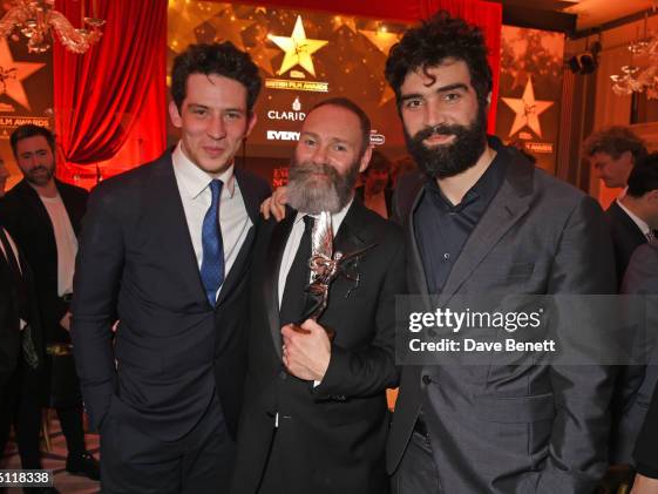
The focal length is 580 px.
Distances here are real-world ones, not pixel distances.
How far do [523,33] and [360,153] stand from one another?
9.94 m

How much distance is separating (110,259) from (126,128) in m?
6.62

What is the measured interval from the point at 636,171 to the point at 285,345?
8.99ft

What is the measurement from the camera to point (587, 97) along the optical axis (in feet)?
42.0

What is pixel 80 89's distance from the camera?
25.8 ft

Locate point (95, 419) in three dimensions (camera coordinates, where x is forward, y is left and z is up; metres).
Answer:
(2.17, 0.87, -0.64)

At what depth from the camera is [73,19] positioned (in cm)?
760

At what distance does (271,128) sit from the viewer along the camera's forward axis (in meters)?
9.24

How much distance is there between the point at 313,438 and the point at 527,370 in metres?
0.75

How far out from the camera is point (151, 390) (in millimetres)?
2160

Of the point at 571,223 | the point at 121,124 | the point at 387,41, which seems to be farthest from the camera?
the point at 387,41

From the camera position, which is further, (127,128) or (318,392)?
(127,128)

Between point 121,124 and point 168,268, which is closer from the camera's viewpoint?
point 168,268

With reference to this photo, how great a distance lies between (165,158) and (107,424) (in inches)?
40.8

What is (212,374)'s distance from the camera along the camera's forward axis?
7.22 ft

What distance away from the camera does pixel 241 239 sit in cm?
232

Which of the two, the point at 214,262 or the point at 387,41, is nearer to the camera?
the point at 214,262

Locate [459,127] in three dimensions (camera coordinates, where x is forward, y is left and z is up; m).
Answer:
(1.86, -0.41, 0.38)

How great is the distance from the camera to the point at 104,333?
2249mm

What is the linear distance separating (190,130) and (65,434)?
9.20 ft

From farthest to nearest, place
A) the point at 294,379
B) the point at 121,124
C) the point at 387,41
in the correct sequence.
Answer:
the point at 387,41, the point at 121,124, the point at 294,379

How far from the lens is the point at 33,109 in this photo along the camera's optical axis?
25.5 ft

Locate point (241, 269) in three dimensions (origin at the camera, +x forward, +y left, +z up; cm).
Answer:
(222, 33, -8)
